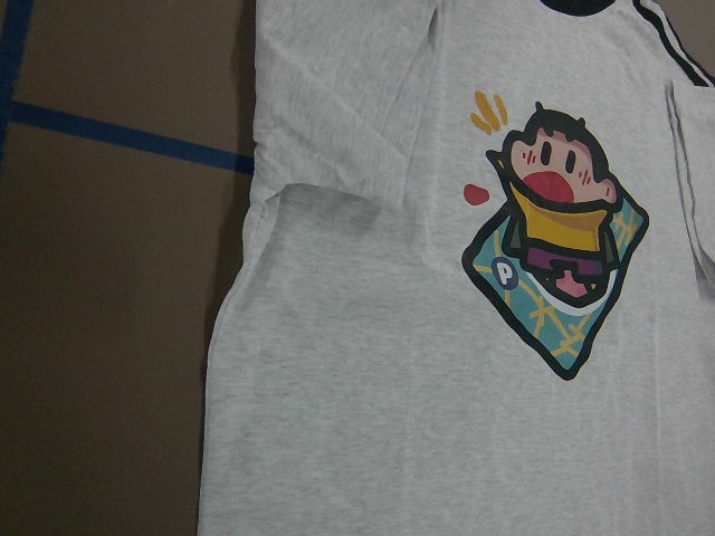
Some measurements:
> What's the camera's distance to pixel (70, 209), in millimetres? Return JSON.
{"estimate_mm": 242}
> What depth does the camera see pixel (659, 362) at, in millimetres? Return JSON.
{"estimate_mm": 446}
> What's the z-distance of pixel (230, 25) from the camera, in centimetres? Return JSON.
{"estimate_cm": 29.3}
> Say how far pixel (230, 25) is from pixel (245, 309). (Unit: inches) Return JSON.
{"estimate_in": 6.3}
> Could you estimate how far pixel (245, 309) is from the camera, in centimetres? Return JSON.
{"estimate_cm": 27.4}
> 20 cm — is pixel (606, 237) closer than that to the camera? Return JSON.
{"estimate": false}
